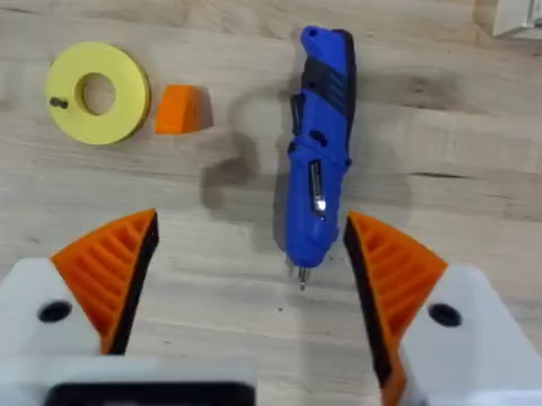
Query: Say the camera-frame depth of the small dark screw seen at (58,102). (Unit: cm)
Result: 34.4 cm
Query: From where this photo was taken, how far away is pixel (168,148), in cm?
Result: 38.1 cm
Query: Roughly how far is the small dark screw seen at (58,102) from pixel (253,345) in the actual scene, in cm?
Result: 29.8 cm
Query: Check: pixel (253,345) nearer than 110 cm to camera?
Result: yes
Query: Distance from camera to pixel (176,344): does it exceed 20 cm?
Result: yes
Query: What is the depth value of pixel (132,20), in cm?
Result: 35.7 cm
